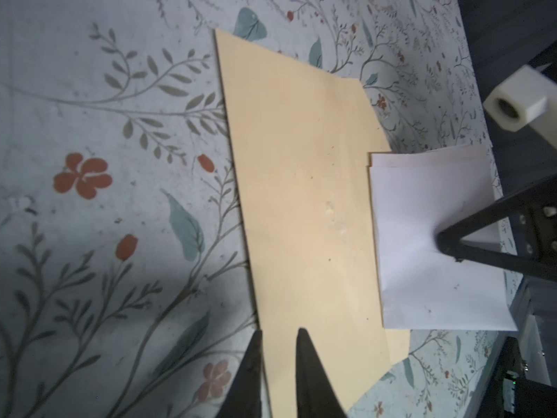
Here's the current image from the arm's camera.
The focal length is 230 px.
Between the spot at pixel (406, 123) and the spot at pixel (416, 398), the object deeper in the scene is the spot at pixel (406, 123).
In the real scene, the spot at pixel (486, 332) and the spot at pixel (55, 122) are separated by 46.5cm, point to point.
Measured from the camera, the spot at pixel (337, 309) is 15.7cm away.
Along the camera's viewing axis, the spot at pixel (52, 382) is 7.6cm out.
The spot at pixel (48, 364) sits 7.6cm from the camera.
